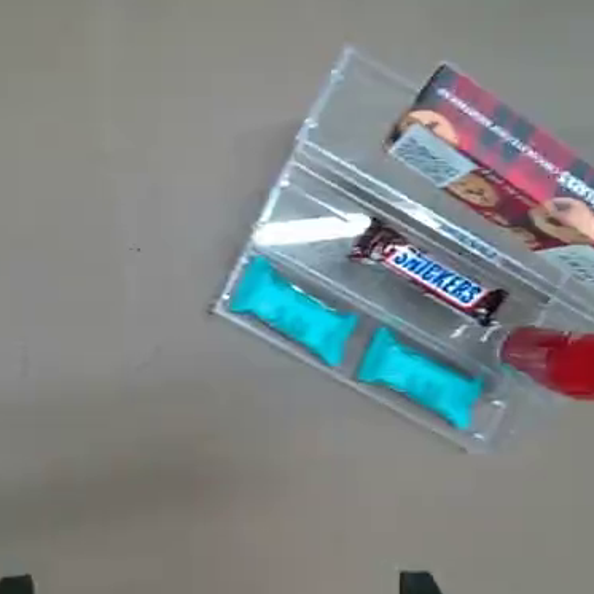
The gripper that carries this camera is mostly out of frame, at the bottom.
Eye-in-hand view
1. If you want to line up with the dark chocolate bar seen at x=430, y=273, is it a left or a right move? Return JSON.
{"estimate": "right"}
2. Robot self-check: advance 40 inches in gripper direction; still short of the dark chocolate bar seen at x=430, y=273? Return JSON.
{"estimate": false}
